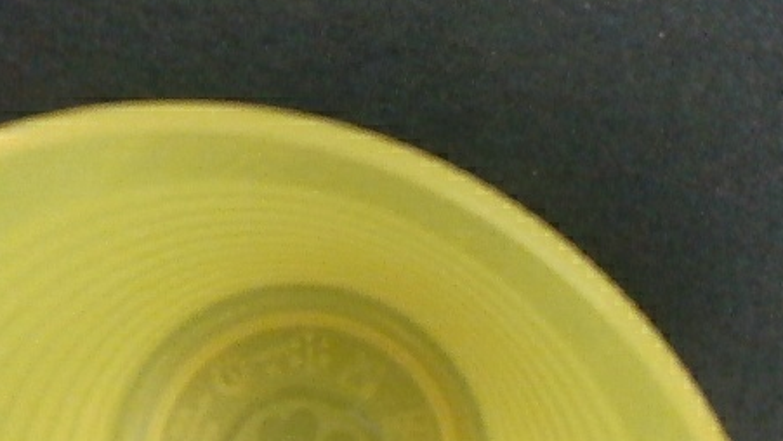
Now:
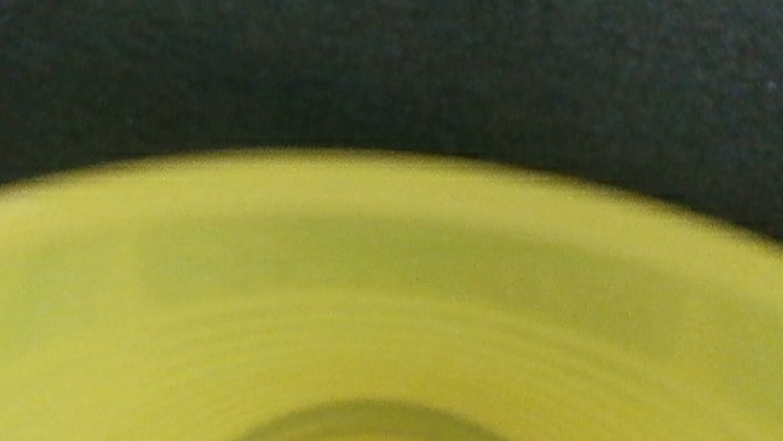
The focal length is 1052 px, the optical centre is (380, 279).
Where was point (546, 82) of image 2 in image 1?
[416, 5]
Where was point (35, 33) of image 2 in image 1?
out of view
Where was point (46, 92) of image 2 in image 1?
[33, 20]
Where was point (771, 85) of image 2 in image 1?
[587, 4]
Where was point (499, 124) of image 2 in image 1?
[381, 37]
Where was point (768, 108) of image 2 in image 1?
[585, 21]
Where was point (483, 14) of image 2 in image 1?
out of view
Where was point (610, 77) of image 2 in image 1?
[465, 0]
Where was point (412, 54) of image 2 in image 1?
out of view
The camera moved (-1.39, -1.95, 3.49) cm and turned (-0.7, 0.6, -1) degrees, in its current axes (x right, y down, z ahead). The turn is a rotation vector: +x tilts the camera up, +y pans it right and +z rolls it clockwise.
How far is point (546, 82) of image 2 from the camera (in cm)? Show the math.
Same point in image 1: (416, 5)
Lens distortion: small
With the camera's turn undone = (416, 5) rotated by (0.7, -0.6, 1) degrees = (410, -8)
Disparity in x = 410 - 546 = -136 px
Pixels from centre = 410 - 380 = 30 px
Depth = (focal length * move right - pixels from centre * move ahead) / disparity = (1052 * (-1.39) - 30 * 3.49) / (-136) = (-1462.28 - 104.7) / (-136) = -1566.98 / (-136) = 11.5 cm
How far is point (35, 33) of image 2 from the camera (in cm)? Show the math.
Same point in image 1: out of view, so can't triangulate
Depth: about 11.7 cm
